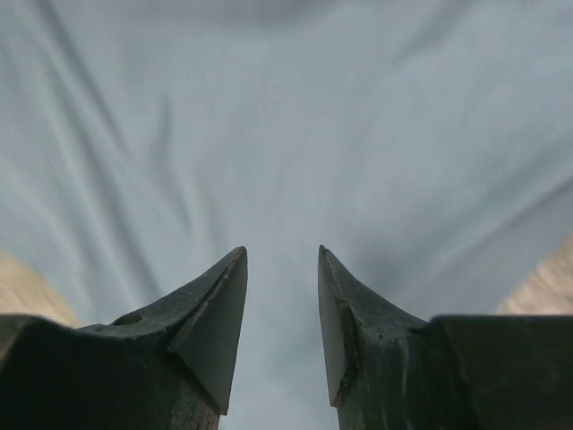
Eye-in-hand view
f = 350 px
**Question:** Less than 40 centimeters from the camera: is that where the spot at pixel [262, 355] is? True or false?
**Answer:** true

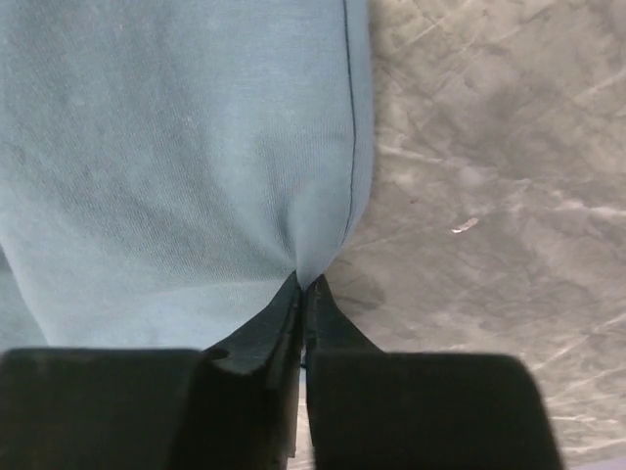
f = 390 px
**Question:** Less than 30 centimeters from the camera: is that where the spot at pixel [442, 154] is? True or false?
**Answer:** true

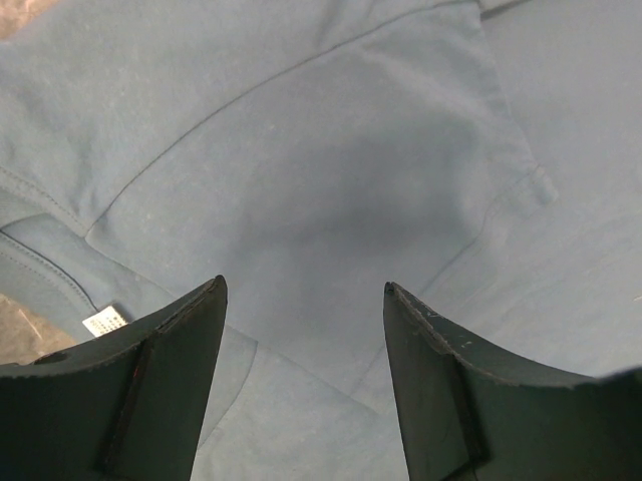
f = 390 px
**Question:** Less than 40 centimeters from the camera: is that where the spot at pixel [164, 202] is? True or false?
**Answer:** true

